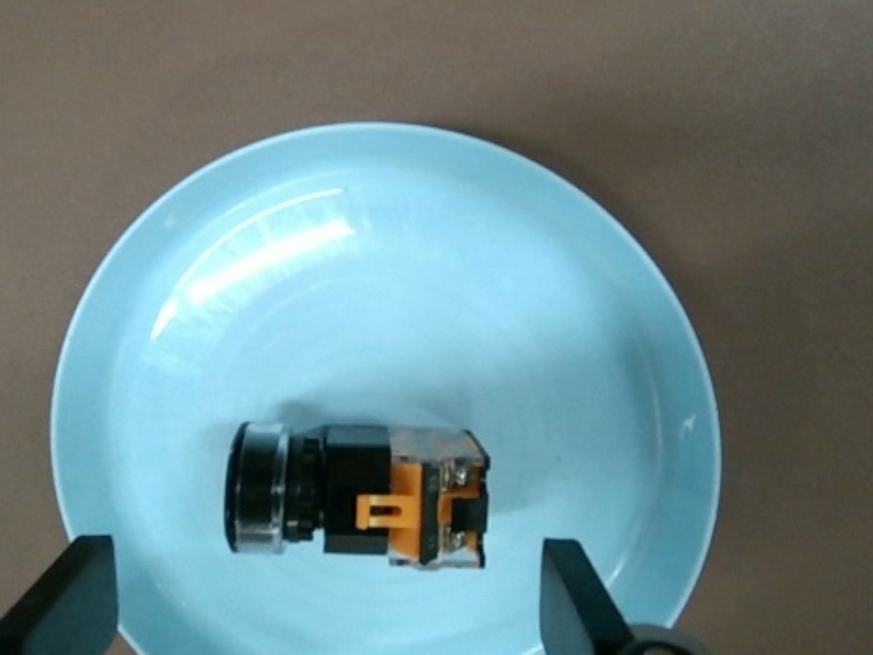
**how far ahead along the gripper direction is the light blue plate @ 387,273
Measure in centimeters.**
I'd say 4.7 centimeters.

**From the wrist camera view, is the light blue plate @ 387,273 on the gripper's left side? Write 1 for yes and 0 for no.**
0

